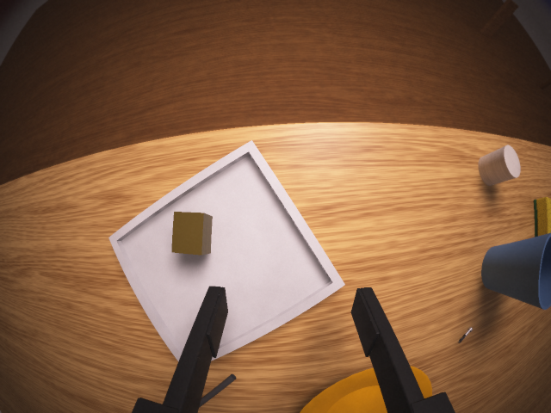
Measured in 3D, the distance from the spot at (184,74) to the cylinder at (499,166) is 135.5 centimeters.
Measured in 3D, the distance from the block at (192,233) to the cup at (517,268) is 30.7 centimeters.
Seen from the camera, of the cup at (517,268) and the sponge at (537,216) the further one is the sponge.
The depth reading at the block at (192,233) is 17.0 centimeters.
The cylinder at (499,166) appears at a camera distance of 17.5 centimeters.
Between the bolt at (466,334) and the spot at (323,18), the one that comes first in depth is the bolt at (466,334).
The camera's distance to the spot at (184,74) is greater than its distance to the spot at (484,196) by 86.7 centimeters.
